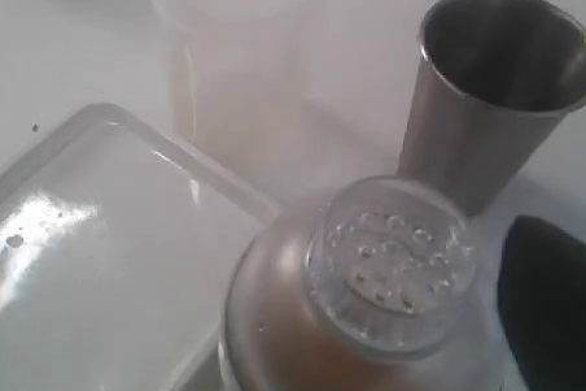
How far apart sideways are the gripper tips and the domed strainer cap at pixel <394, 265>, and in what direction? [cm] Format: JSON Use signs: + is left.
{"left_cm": -4.1}
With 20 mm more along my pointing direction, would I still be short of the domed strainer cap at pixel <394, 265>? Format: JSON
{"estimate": true}
